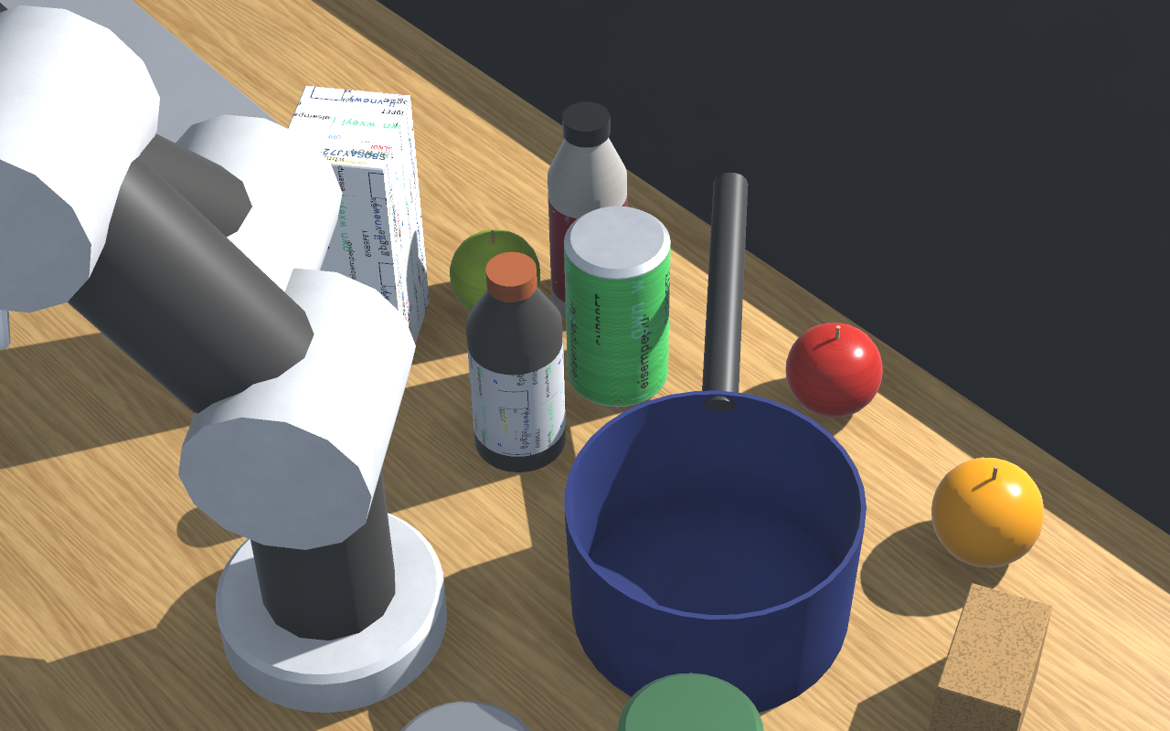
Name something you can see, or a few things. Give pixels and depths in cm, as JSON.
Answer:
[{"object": "box", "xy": [991, 662], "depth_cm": 114.1}, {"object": "pot", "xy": [715, 521], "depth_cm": 129.1}]

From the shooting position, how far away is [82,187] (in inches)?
38.00

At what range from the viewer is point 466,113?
5.186ft

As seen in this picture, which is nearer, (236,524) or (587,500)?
(236,524)

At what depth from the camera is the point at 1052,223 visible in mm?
1529

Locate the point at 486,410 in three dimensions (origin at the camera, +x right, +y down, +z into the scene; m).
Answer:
(-0.061, 0.028, 1.296)

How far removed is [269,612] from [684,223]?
0.450 metres

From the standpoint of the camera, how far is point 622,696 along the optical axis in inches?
47.47

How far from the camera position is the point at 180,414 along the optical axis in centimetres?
136.7

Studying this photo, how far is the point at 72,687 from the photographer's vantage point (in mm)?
1216

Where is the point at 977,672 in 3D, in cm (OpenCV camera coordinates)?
(21.2, 16.6, 113.7)

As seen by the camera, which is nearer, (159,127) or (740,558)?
(740,558)

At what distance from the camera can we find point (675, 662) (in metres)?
1.160

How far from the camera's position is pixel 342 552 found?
1144mm

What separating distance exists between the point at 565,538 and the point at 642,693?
22.8 cm

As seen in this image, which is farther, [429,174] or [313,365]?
[429,174]

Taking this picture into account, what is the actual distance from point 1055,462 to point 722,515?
21.7 cm

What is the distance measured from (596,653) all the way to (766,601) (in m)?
0.111
